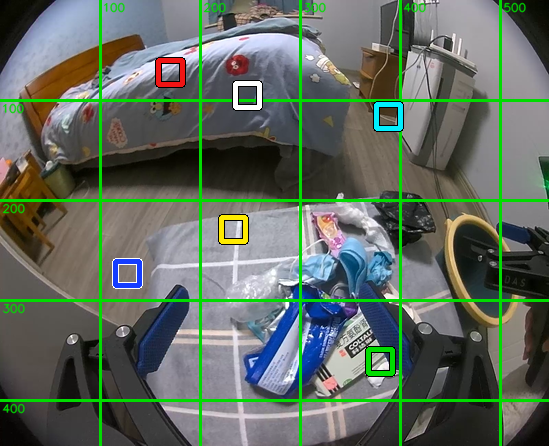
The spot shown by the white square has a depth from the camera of 561 mm.
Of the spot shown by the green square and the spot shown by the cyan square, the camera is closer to the spot shown by the green square.
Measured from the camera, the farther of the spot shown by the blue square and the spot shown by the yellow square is the spot shown by the blue square.
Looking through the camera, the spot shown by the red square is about 537 mm away.
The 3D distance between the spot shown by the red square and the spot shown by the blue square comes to 731 mm.
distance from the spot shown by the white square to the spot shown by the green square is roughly 721 mm
